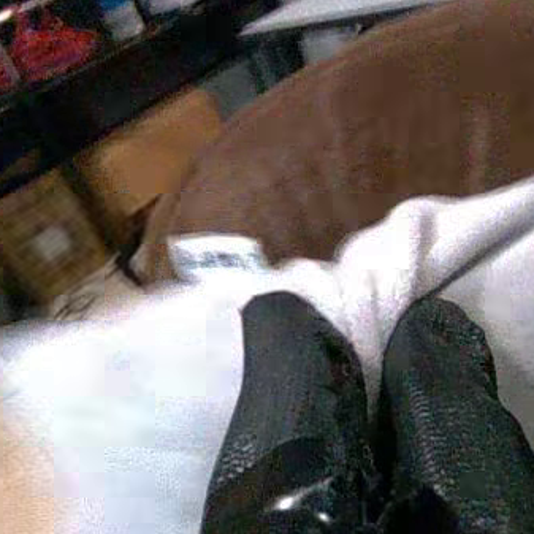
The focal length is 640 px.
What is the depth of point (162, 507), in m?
0.10
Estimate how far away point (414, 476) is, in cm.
6.4
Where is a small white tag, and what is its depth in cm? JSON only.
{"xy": [200, 257], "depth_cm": 12.4}
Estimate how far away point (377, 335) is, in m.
0.09
